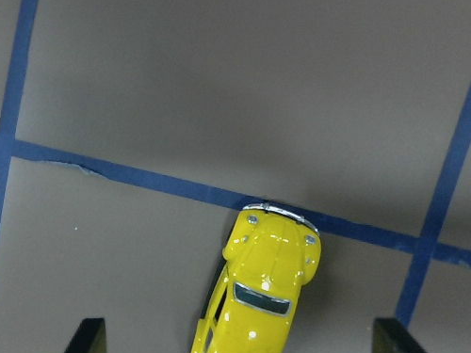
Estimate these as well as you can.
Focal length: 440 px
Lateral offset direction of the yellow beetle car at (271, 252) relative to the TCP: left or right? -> Going by the photo, right.
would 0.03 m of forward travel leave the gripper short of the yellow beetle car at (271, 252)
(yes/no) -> yes
